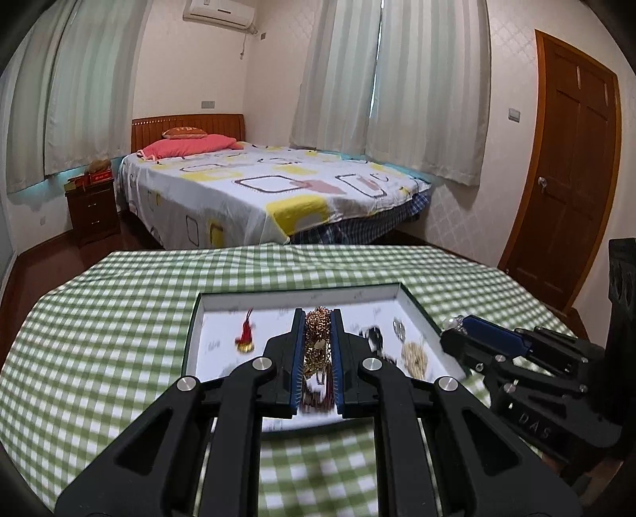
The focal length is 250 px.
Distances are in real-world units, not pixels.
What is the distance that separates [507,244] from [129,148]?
3.176m

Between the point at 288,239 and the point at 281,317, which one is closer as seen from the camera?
the point at 281,317

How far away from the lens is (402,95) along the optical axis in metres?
1.413

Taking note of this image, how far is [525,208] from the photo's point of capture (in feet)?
3.999

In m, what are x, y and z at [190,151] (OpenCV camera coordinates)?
(-1.045, -0.857, 1.678)

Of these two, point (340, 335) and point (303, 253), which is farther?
point (303, 253)

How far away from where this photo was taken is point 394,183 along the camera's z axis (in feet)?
4.425

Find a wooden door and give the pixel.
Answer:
(569,167)

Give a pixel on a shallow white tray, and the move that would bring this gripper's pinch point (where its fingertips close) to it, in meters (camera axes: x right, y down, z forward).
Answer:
(207,318), offset (-0.163, 0.057, 0.196)

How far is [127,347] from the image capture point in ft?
0.802

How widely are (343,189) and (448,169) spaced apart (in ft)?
3.354

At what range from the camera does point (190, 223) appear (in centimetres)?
81.1

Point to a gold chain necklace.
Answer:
(316, 342)

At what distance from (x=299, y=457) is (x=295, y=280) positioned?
0.295 meters

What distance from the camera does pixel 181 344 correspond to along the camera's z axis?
0.908 feet

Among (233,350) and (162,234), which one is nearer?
(233,350)

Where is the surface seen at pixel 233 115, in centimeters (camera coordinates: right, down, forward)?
(-99.3, -164.2, 239.3)

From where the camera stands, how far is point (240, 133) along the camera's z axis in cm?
255.3

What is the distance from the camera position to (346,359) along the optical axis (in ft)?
0.275

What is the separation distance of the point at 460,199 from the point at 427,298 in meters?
1.438
